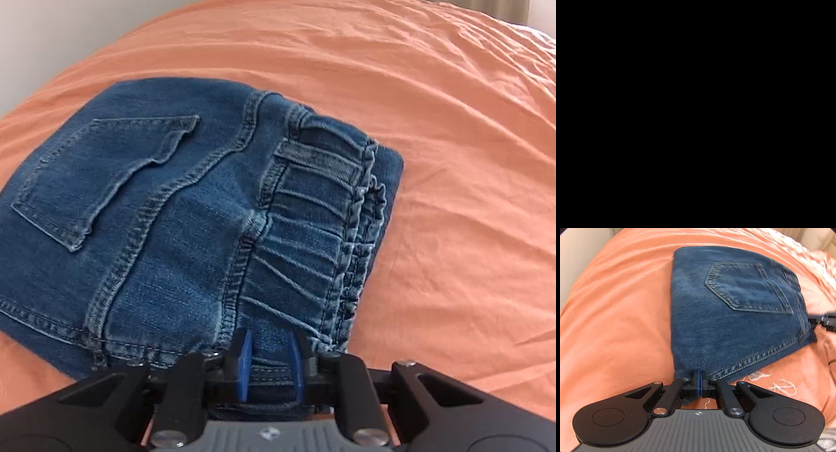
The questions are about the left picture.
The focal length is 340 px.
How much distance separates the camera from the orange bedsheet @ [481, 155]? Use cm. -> About 23.2 cm
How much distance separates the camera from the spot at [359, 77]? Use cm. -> About 31.8 cm
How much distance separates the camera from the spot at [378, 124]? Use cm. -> About 26.6 cm
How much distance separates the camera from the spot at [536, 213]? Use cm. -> About 18.8 cm
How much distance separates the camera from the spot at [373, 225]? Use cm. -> About 17.1 cm
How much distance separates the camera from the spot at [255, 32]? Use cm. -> About 44.8 cm
